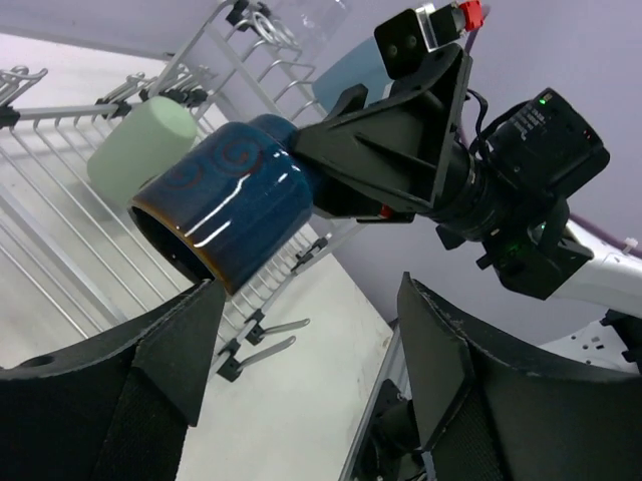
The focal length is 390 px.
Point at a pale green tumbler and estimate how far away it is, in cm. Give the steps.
Location: (154, 135)
Edges: (98, 192), (183, 108)
Span in the image = √((183 − 98)² + (192 − 108)²) = 120 px
Real span ≈ 12.2 cm
Distance from the camera = focal length × real span / span in the image = 390 × 12.2 / 120 = 39.6 cm
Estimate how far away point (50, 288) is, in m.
0.359
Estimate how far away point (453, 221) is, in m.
0.295
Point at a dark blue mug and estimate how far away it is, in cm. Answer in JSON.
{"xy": [224, 209], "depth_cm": 15.5}
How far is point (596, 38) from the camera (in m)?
0.608
